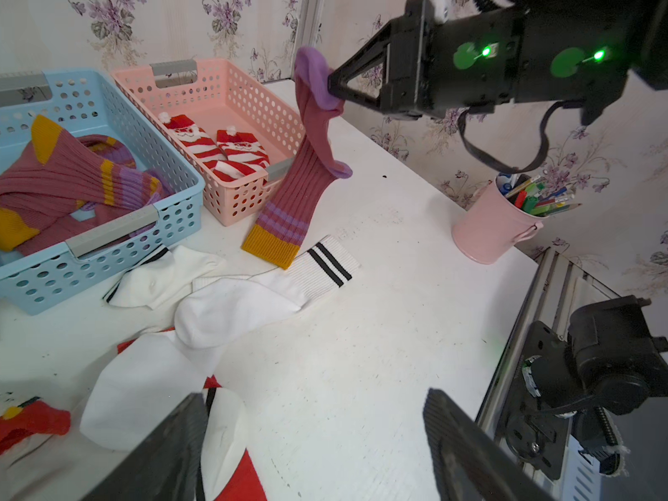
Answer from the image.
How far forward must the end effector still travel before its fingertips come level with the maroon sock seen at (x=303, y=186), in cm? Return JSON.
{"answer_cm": 29.7}
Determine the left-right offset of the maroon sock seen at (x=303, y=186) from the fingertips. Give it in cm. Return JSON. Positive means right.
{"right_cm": -1.7}
